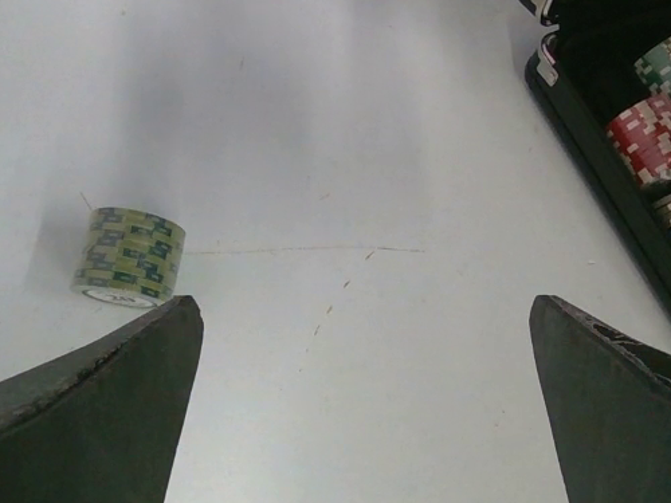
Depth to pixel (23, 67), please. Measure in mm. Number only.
296

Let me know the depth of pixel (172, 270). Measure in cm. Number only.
24.5

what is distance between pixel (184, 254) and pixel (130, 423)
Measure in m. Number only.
0.170

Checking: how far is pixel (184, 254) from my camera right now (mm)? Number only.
274

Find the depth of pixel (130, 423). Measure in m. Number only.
0.109

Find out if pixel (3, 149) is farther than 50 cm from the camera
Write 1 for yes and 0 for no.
0

